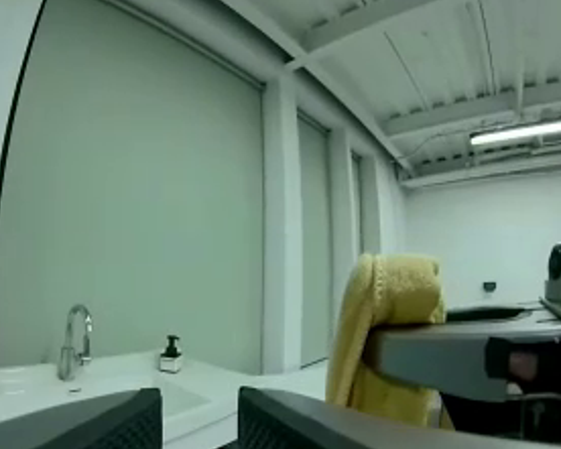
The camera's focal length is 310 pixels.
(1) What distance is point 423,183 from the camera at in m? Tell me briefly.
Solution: The distance between the lens and point 423,183 is 4.50 m.
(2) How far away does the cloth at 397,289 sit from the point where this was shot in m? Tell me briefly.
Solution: The range from the camera to the cloth at 397,289 is 0.18 m.
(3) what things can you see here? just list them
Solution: faucet, sink, pump bottle, yellow cloth, grippers, window blinds, ceiling light
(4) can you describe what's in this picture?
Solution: a white room with a sink, a faucet and a small pump bottle on the left, and a yellow cloth held by a dark grey gripper on the right, with covered windows behind.
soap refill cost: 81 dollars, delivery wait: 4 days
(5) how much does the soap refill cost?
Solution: the soap refill costs 81 dollars.
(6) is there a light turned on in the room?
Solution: yes, a long light up on the ceiling is on.
